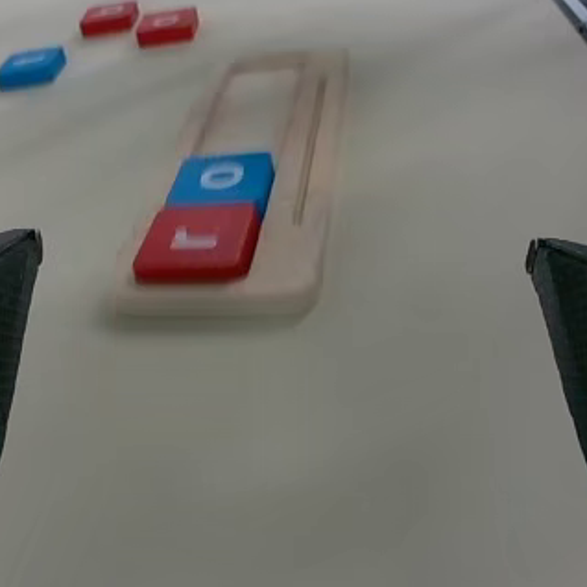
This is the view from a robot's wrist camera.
Q1. Is a finger opening of 0.018 m too small for the small red block at (194,246)? Answer yes or no.
A1. Yes.

Q2. What should the robot do to move the blue block at (207,178) to where the small red block at (194,246) is? Give the distances along the camera's left/right, up/down and forward/back.
A2. Left: 0.003 m, down: 0.021 m, back: 0.030 m.

